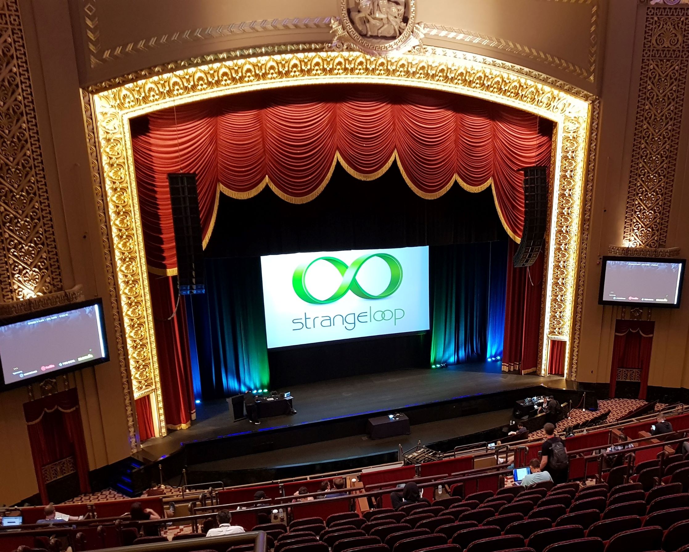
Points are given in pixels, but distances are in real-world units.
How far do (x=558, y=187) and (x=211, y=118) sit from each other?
665 cm

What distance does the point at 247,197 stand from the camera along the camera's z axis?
8453mm

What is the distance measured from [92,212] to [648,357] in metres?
10.1

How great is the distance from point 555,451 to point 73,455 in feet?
21.3

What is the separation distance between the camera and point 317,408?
948cm

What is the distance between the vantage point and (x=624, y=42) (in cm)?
878

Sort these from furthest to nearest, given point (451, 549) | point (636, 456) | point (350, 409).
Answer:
1. point (350, 409)
2. point (636, 456)
3. point (451, 549)

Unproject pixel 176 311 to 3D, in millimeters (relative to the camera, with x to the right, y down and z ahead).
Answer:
(-2901, 613, 8719)

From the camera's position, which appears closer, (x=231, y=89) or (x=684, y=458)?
(x=684, y=458)

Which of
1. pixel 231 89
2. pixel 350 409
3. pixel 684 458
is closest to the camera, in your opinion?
pixel 684 458

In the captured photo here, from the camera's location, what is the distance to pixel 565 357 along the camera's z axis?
409 inches

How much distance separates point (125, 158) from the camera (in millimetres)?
7574

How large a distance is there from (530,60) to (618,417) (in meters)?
6.61

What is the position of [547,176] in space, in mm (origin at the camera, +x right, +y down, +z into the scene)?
(4059, -1987, 10055)

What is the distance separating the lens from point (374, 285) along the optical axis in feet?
35.2

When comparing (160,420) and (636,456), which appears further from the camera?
(160,420)

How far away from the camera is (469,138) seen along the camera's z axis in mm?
9484

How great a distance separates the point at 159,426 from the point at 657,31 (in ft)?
35.7

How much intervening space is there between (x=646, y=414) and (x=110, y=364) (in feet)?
28.3

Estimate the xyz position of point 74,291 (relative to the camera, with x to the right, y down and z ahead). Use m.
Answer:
(-3.73, 0.21, 6.95)

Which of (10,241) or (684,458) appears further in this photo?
(10,241)

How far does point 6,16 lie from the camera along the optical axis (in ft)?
20.3

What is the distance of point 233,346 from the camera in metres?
10.2
